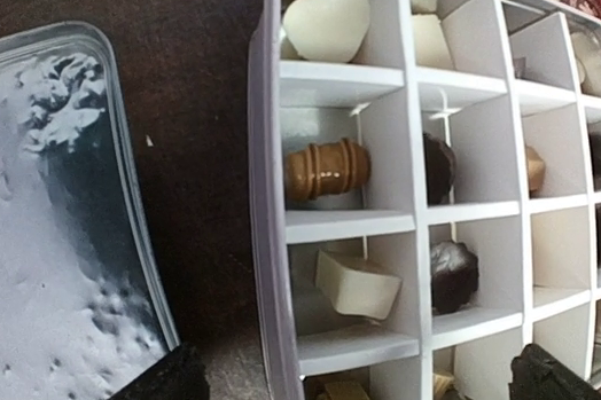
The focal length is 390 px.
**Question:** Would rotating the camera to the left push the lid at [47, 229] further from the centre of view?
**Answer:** no

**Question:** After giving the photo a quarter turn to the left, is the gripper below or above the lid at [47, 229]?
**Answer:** above

